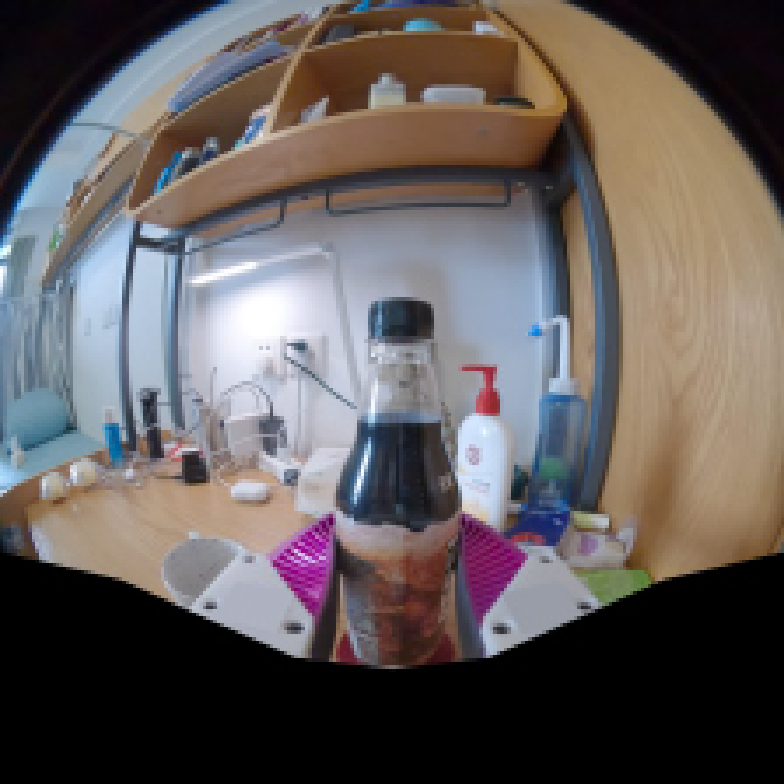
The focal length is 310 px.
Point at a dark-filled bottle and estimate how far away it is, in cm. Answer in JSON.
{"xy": [397, 495], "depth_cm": 9.8}
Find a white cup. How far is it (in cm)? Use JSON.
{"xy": [194, 565], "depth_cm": 18.3}
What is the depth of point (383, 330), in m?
0.10
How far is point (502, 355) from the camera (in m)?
0.53
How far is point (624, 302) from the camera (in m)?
0.28
